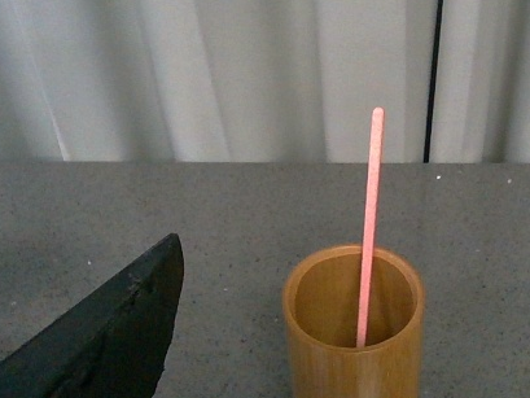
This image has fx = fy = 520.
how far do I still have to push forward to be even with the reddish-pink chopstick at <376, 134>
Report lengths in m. 0.193 m
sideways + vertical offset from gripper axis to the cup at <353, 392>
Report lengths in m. Left 0.004 m / down 0.183 m
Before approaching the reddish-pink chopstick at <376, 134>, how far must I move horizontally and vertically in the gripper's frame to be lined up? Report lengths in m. Right 0.011 m / down 0.086 m
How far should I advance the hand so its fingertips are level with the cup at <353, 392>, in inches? 3.5 in
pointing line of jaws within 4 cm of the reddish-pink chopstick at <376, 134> No
